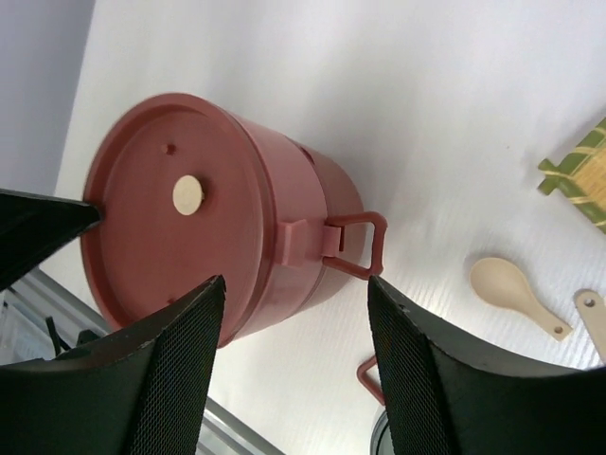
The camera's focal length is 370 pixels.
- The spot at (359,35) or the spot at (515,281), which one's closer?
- The spot at (515,281)
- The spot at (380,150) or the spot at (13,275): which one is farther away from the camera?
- The spot at (380,150)
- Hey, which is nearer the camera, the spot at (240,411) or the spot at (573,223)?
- The spot at (573,223)
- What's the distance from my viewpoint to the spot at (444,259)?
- 29.2 centimetres
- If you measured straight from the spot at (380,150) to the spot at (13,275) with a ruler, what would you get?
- 27.0 centimetres
